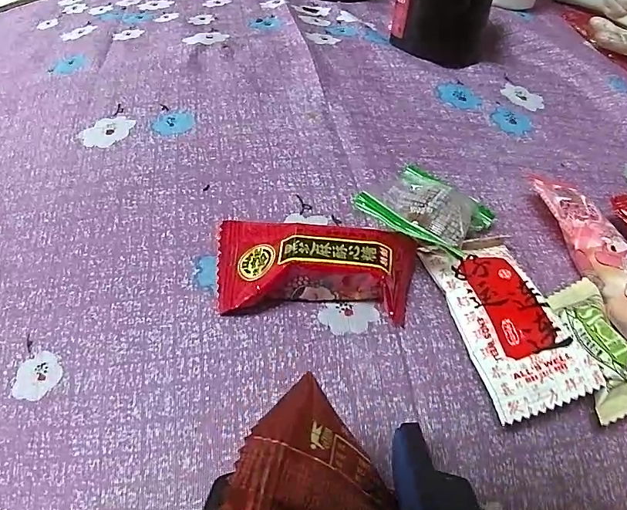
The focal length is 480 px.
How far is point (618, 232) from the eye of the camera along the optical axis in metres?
0.168

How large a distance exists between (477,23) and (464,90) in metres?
0.047

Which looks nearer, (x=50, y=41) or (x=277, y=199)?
(x=277, y=199)

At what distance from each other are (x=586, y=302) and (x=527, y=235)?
0.044m

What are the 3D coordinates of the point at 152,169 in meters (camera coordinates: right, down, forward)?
(-0.068, -0.037, 0.189)

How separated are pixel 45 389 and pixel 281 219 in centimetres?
10.2

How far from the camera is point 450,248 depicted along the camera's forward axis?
149 mm

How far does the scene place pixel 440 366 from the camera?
142mm

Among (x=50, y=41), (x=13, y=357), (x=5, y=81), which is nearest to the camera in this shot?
(x=13, y=357)

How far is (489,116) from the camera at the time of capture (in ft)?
0.753

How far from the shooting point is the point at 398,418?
13.1cm

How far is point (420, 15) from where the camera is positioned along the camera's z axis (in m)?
0.241

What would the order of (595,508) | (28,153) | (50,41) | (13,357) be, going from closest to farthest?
(595,508) → (13,357) → (28,153) → (50,41)

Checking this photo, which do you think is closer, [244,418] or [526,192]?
[244,418]

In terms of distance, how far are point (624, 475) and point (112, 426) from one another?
0.536 feet

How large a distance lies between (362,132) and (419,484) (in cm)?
16.0

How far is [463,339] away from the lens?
0.140 metres

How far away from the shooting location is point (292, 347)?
0.469ft

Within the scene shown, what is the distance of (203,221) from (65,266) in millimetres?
54

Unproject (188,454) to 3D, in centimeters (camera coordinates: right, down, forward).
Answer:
(-3.5, 5.4, 12.0)

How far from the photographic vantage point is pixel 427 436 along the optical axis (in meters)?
0.127

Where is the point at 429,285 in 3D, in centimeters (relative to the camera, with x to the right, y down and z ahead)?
(4.0, 1.0, 16.2)

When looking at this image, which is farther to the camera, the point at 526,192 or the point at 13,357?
the point at 526,192
